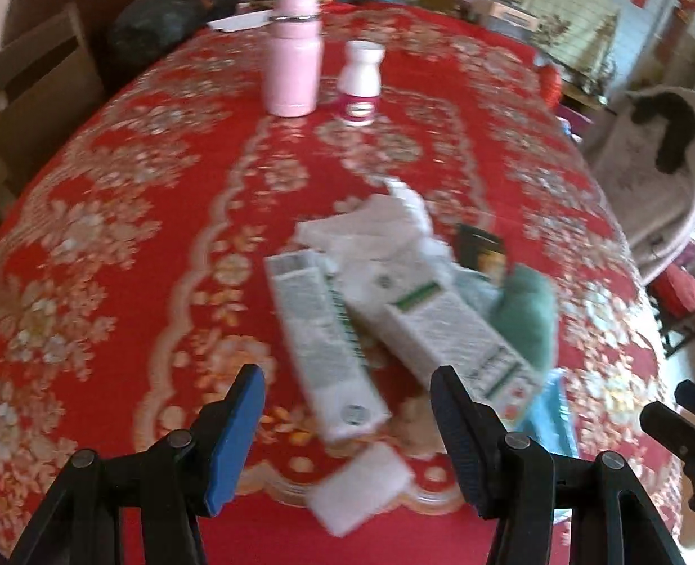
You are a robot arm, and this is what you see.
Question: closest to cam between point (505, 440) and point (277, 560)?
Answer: It's point (505, 440).

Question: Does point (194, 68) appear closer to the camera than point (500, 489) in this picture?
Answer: no

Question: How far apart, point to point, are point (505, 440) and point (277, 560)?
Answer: 6.9 inches or so.

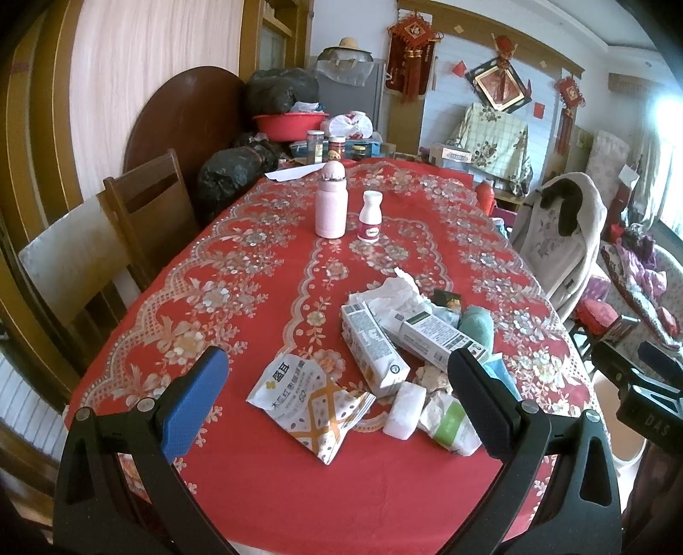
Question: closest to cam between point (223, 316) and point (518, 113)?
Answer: It's point (223, 316).

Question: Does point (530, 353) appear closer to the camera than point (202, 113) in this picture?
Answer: yes

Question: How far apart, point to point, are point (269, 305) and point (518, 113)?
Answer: 125.8 inches or so.

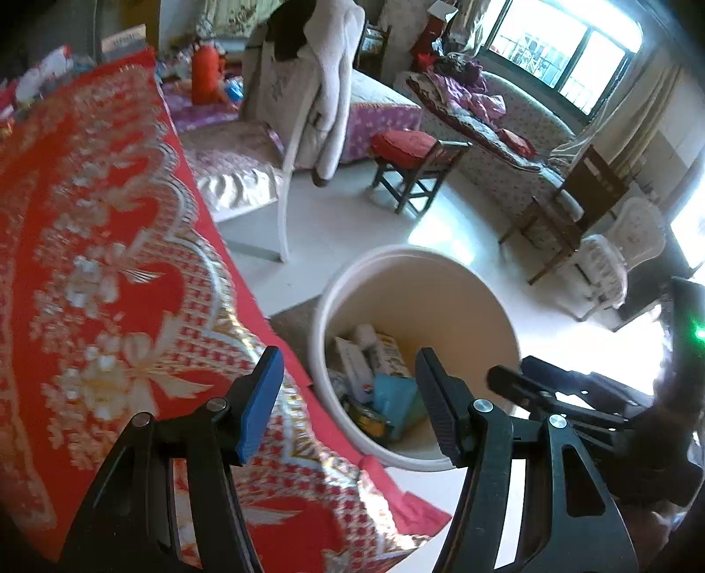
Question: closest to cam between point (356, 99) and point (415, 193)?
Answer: It's point (356, 99).

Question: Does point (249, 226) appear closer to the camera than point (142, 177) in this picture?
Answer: no

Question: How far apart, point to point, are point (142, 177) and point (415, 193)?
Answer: 58.4 inches or so.

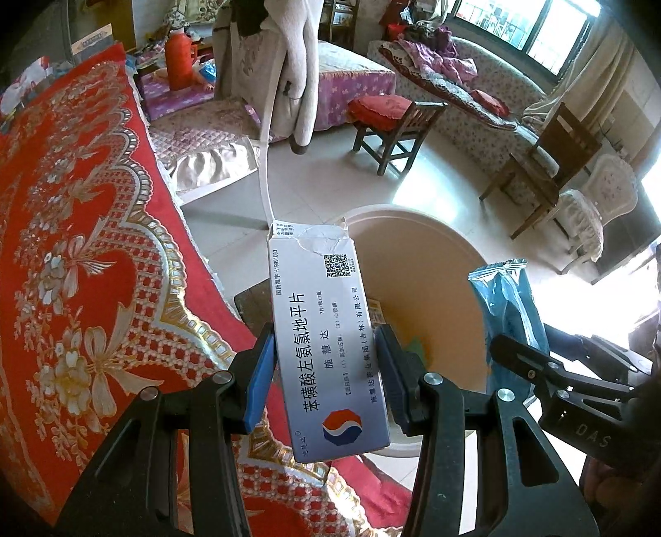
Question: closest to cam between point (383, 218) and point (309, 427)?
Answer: It's point (309, 427).

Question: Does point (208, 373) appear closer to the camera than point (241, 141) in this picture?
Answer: yes

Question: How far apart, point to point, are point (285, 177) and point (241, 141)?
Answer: 22.2 inches or so.

